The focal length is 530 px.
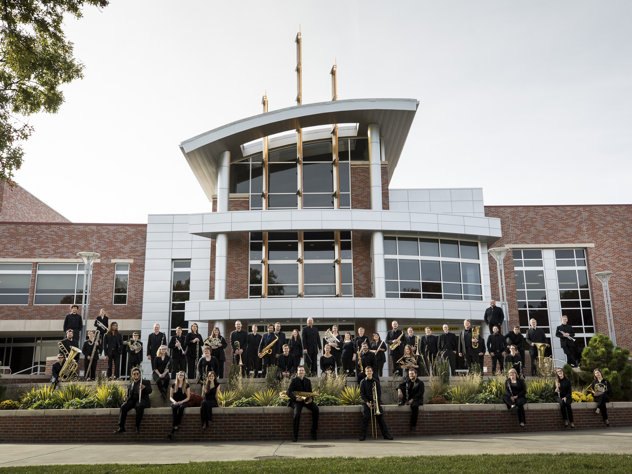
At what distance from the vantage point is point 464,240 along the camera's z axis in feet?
79.1

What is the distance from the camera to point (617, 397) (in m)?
13.7

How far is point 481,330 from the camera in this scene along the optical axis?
75.7 ft

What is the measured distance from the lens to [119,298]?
2667 cm

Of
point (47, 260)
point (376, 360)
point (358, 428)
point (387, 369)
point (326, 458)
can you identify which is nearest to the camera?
point (326, 458)

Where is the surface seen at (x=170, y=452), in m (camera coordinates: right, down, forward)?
(-2.63, 3.88, 9.55)

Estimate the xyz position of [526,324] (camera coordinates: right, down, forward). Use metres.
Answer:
(10.76, 4.49, 27.17)

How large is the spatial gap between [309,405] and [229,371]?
3269 mm

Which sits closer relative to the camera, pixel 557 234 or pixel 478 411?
pixel 478 411

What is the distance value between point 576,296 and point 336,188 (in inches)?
548

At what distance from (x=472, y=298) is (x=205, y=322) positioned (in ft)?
38.9

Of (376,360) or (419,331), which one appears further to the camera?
(419,331)

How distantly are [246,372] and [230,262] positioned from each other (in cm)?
987

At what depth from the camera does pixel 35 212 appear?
36.2m

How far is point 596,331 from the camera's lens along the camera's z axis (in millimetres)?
27061

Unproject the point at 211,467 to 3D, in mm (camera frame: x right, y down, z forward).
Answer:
(-1476, 3261, 7504)

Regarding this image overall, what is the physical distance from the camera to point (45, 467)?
25.0ft

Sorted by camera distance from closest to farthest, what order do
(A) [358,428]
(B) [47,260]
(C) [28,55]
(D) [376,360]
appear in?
(C) [28,55], (A) [358,428], (D) [376,360], (B) [47,260]

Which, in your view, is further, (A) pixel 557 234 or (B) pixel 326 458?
(A) pixel 557 234

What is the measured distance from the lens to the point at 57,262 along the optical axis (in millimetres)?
27071

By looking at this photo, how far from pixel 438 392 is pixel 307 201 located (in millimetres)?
13853

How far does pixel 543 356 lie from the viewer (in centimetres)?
1437

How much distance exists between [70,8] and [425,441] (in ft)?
34.1
